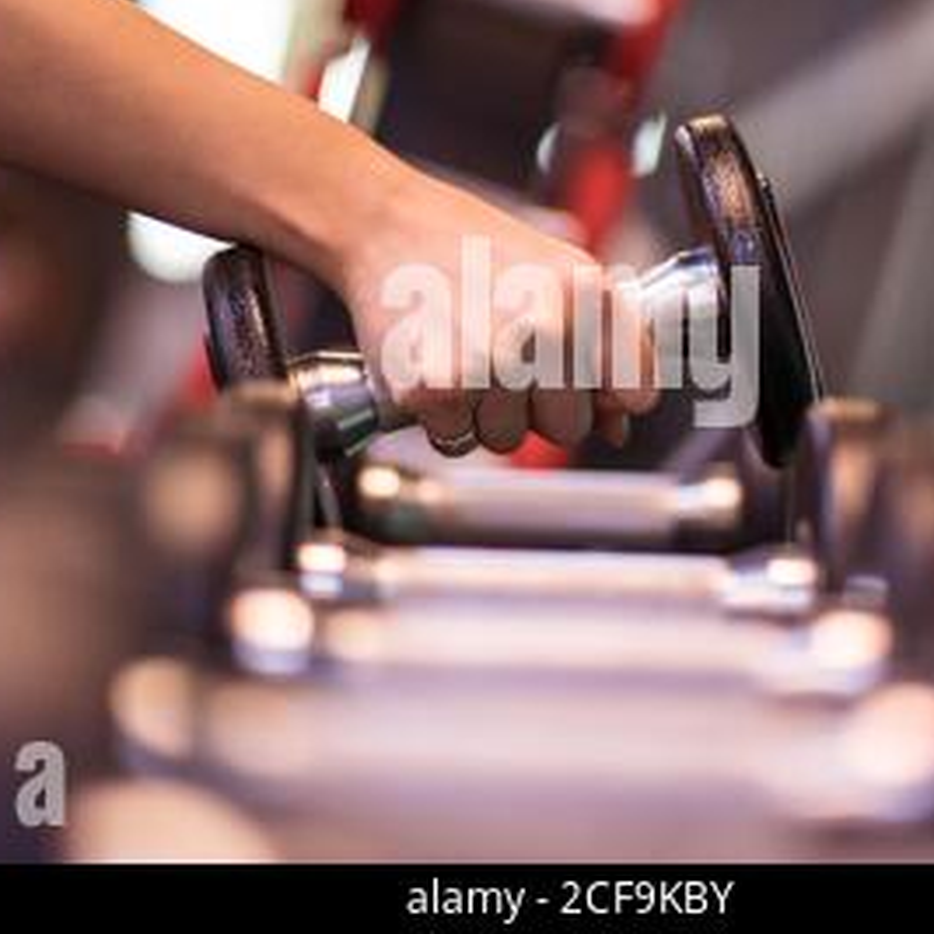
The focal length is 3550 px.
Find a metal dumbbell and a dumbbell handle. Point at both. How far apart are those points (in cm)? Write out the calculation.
Metal dumbbell: at (666, 292), depth ~ 118.1 cm
Dumbbell handle: at (376, 414), depth ~ 119.1 cm
Gap across the image ~ 10.5 cm
Depth gap = 119.1 - 118.1 = 1.0 cm
Straight-line distance = sqrt(gap across the image**2 + depth gap**2) = sqrt(10.5**2 + 1.0**2) = 10.5 cm
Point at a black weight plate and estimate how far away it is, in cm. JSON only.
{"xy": [760, 250], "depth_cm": 116.5}
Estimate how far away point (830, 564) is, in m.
1.02
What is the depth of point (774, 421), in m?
1.19
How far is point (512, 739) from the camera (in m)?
0.90
